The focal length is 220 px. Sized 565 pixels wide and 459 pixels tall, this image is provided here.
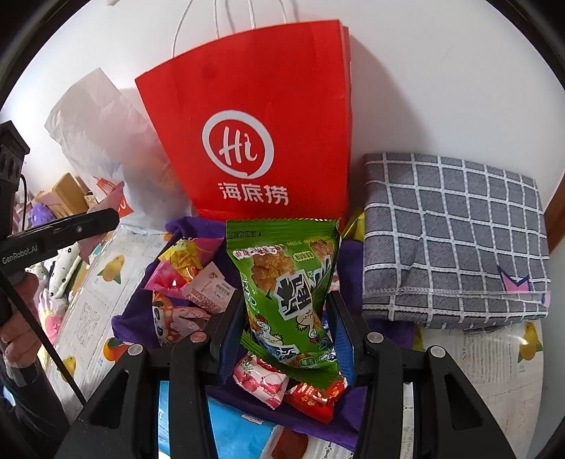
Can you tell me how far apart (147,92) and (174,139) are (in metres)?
0.073

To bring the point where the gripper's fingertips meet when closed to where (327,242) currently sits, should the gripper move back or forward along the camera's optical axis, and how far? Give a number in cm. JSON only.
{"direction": "back", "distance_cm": 2.4}

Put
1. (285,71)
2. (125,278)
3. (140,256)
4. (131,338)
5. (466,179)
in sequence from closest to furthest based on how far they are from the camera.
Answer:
(285,71), (131,338), (466,179), (125,278), (140,256)

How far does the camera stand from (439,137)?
22.6 centimetres

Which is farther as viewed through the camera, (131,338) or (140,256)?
(140,256)

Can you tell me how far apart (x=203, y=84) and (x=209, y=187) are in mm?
141

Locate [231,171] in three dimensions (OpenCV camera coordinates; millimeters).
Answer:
(-64, -80, 236)

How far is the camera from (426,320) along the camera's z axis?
16.9cm

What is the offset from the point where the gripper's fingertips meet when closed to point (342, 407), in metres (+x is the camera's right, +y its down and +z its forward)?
(0.051, 0.122, 0.028)

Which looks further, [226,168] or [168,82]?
[226,168]

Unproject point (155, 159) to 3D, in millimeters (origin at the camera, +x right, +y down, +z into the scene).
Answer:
(-202, -125, 273)

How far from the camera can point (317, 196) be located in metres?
0.233

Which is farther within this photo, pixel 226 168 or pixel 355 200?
pixel 355 200

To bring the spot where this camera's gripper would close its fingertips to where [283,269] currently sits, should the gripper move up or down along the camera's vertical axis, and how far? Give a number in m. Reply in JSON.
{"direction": "up", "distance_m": 0.025}

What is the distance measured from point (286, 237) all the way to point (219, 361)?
0.193 ft

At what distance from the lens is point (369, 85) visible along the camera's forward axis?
209 mm

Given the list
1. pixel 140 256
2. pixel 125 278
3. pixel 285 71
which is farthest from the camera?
pixel 140 256

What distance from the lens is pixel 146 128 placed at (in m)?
0.251

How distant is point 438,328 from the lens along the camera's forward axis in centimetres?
19.0

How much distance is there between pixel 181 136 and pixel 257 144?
9.7 centimetres

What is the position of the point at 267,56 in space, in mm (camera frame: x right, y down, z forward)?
(-16, -148, 129)

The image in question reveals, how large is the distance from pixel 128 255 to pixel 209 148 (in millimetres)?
288

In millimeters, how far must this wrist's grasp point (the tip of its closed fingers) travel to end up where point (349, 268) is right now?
138

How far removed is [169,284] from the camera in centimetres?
24.8

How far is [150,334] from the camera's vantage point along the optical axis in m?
0.225

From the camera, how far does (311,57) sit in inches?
4.87

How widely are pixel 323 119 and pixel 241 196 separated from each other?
144mm
